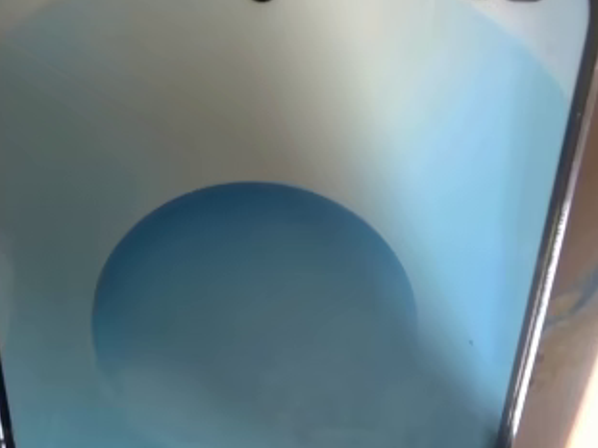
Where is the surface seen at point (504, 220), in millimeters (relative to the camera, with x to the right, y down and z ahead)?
(24, 0, 74)

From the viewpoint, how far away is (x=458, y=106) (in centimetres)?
7.0

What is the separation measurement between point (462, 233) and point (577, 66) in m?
0.021

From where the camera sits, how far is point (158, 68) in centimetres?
6.7

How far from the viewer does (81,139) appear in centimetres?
6.8

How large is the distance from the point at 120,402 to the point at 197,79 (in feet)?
0.140

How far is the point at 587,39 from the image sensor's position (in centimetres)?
6.8

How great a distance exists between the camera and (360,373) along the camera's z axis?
8.0cm

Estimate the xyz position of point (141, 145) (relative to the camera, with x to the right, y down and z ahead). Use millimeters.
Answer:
(-18, -9, 69)

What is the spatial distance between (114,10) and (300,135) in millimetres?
23

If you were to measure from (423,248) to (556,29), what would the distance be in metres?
0.027

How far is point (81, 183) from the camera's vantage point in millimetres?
70

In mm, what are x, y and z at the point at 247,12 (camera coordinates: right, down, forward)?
(-6, -22, 65)

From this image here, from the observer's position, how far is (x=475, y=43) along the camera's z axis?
0.068 metres

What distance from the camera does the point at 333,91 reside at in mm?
69

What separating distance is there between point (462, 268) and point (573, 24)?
0.094ft

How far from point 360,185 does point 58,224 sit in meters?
0.035

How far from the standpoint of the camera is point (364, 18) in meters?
0.066
